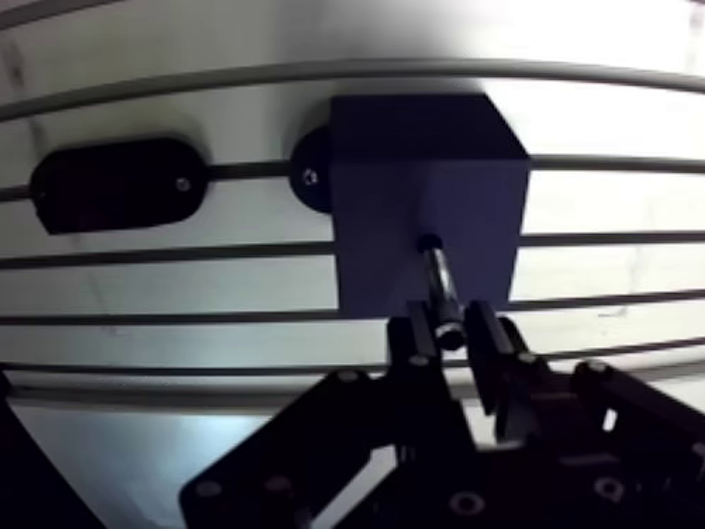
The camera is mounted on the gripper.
From the camera, how far is the surface at (x=629, y=65)? I need it in centimeters.
Around 23 cm
How much distance separates the camera from the bolt near (x=439, y=282)? I need it in centimeters.
Around 19 cm
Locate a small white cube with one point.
I can't tell, because I don't see any small white cube.
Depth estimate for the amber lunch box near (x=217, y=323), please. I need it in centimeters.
This photo doesn't show any amber lunch box.
